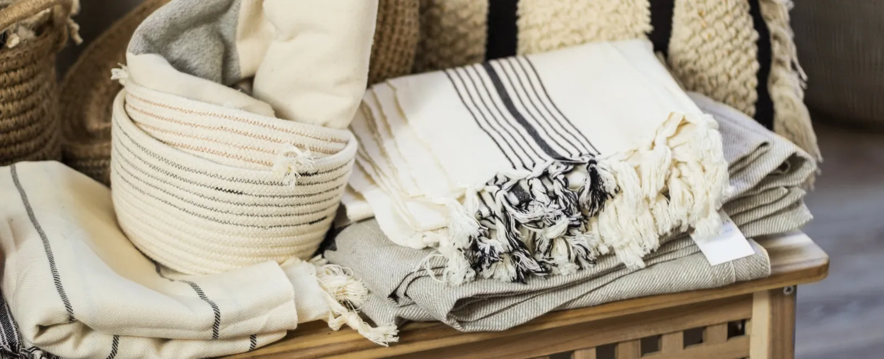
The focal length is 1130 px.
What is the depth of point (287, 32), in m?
0.991
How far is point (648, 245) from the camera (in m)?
0.961
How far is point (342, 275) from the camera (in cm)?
100.5
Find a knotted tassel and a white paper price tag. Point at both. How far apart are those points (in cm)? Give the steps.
Knotted tassel: at (351, 297), depth ≈ 98.8 cm
White paper price tag: at (725, 243), depth ≈ 99.8 cm
Gap in the image plane ≈ 33.4 cm
Depth gap = 99.8 - 98.8 = 1.0 cm
Straight-line distance = sqrt(gap in the image plane^2 + depth gap^2) = sqrt(33.4^2 + 1.0^2) = 33.4 cm
